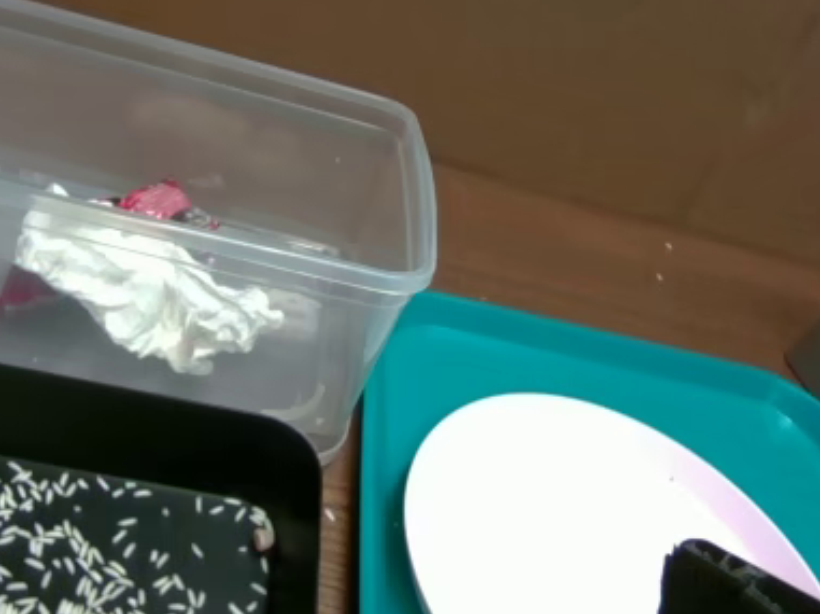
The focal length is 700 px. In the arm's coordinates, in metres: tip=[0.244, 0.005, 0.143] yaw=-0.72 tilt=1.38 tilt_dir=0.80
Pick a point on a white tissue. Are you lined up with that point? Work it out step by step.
White tissue: at (168, 315)
Where the gripper would land, going straight down: below the picture
Offset right in the picture ≈ -0.039 m
Offset up in the picture ≈ 0.163 m
Picture right, in the arm's axes = (cos(yaw), sin(yaw)) = (cos(-0.72), sin(-0.72)) = (0.752, -0.659)
Picture up, in the arm's axes = (-sin(yaw), cos(yaw)) = (0.659, 0.752)
Move = offset right × picture right + offset up × picture up = -0.039 × (0.752, -0.659) + 0.163 × (0.659, 0.752) = (0.078, 0.148) m
Target = tip + move = (0.244, 0.005) + (0.078, 0.148) = (0.322, 0.153) m
Distance to move = √(0.078² + 0.148²) = 0.167 m
Lined up (within 0.02 m)? 0.167 ≥ 0.02, so no
